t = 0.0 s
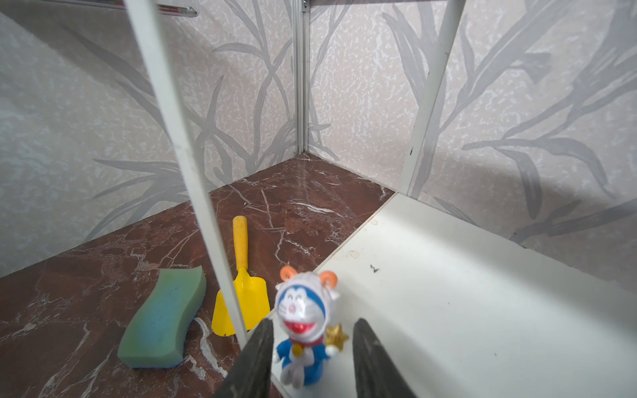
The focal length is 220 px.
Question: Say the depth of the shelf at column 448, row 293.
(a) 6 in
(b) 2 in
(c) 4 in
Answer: a

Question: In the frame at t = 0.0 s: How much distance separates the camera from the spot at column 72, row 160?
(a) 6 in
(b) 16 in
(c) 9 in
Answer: b

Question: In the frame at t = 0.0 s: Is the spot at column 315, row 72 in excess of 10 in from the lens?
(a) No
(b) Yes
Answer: b

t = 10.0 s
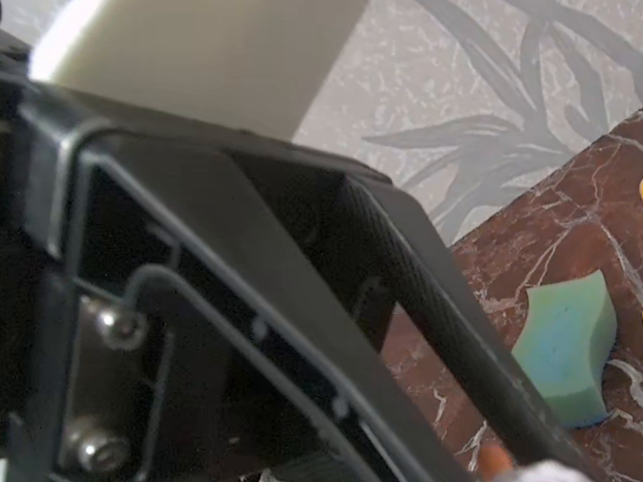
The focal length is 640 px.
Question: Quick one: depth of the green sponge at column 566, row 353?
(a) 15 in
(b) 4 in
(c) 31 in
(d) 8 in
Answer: a

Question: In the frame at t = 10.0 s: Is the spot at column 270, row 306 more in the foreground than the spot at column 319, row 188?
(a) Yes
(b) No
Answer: a

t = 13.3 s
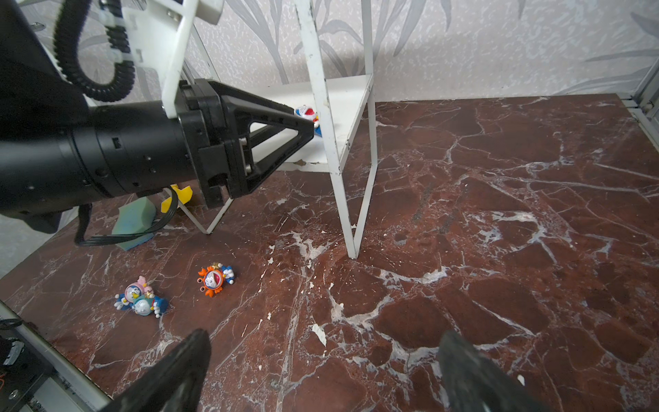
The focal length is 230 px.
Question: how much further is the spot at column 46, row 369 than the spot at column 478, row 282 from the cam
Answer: 2 in

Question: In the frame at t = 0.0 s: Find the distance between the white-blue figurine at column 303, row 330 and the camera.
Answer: 4 in

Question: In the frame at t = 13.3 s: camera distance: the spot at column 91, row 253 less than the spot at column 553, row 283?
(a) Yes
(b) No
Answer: b

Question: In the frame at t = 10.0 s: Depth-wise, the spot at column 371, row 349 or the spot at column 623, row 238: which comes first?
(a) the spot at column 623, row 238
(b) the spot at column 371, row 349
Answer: b

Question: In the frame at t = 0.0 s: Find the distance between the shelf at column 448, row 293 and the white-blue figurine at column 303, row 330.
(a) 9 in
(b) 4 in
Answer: b

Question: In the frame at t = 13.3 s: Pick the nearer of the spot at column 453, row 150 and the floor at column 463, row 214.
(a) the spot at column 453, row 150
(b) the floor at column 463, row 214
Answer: b

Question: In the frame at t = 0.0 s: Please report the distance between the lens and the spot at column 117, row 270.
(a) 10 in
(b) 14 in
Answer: b

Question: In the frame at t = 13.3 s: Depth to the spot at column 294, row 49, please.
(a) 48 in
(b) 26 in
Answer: b

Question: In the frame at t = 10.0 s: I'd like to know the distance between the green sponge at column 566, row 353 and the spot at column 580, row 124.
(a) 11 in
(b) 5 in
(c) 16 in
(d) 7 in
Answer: c

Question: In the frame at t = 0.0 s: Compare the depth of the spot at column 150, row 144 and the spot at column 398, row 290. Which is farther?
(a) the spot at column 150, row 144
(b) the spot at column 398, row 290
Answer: a

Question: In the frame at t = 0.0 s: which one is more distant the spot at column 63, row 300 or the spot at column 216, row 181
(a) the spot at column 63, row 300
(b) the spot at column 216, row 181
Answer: b

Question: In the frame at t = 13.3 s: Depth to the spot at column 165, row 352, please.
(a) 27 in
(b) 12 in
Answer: b

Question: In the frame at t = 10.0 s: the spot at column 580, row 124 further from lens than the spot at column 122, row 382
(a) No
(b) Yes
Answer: b

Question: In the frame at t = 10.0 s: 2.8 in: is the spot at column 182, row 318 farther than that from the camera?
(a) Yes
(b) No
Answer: a

